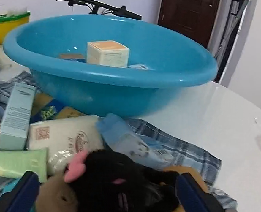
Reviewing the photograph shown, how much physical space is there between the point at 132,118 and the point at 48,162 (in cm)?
12.8

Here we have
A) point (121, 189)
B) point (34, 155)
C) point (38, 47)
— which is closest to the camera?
point (121, 189)

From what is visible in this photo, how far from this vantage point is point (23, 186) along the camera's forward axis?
0.074 meters

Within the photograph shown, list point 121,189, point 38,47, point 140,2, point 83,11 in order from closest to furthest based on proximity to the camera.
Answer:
point 121,189, point 38,47, point 83,11, point 140,2

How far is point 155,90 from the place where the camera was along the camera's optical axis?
198mm

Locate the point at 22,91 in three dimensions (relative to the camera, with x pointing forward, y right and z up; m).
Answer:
(0.178, -0.120, 0.019)

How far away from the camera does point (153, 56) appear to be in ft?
1.286

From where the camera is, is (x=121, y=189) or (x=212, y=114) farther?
(x=212, y=114)

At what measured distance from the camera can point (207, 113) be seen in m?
0.314

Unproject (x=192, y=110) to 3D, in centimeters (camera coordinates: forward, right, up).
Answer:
(31.0, 11.0, -0.7)

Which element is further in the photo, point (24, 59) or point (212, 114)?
point (212, 114)

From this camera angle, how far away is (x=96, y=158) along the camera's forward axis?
0.393 feet

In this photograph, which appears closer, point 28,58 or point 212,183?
point 28,58

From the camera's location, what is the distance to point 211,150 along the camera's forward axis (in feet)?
0.789

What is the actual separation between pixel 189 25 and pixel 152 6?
1000 millimetres

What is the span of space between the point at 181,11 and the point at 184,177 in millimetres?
4101

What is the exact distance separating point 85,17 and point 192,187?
0.420 meters

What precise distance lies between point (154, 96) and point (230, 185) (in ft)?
0.500

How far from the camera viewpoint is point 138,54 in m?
0.410

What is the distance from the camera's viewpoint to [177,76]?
0.566 feet

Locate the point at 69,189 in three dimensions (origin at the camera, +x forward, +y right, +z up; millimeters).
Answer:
(112, -42, -58)

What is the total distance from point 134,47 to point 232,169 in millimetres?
325

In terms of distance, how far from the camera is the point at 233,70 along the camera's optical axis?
1.314 m
